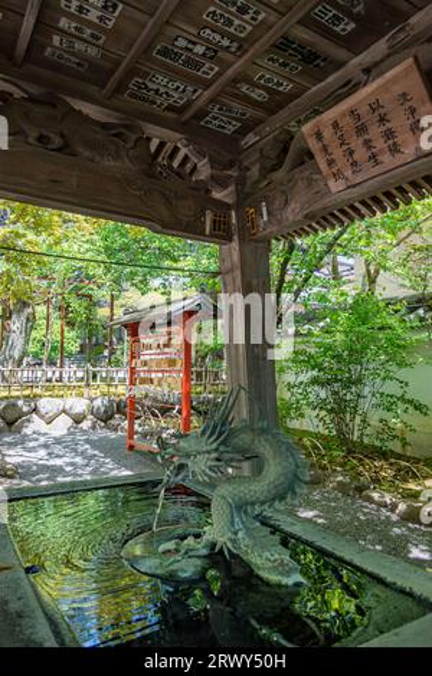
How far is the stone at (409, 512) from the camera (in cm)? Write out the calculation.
Edge pixels: (399, 503), (428, 524)
True size ≈ 40.8 cm
Size in pixels = √((428 − 399)² + (524 − 503)²) = 36 px
Focal length ≈ 410 px
Depth = focal length × true size / size in pixels = 410 × 40.8 / 36 = 464.7 cm
